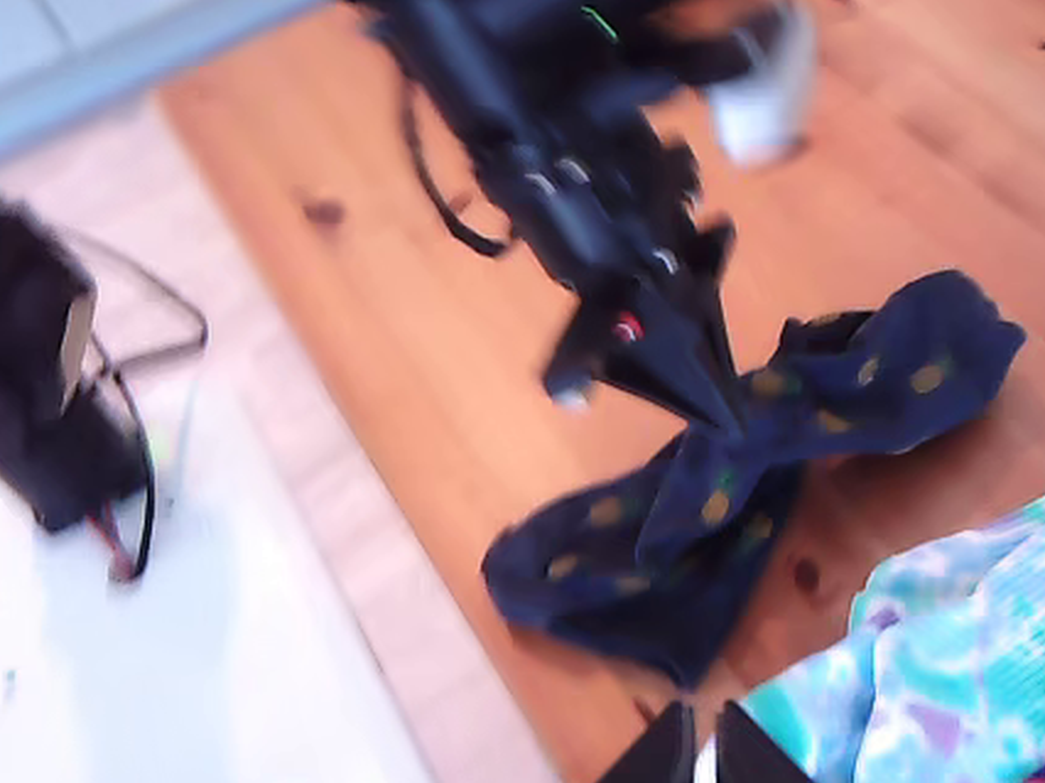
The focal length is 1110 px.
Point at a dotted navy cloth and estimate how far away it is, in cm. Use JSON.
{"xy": [639, 570], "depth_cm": 48.9}
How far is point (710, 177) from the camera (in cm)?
66.4
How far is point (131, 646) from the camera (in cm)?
51.3
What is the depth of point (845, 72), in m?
0.70
